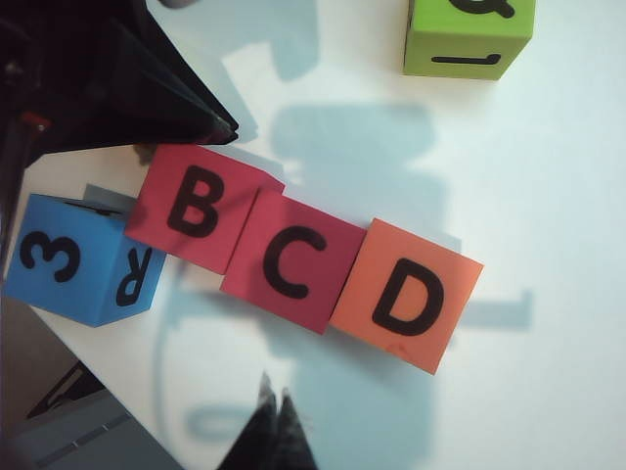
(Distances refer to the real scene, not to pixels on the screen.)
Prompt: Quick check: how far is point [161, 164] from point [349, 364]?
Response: 5.5 inches

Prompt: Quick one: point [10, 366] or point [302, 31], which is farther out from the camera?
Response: point [10, 366]

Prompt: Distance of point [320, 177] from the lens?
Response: 9.6 inches

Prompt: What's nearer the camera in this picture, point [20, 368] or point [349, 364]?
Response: point [349, 364]

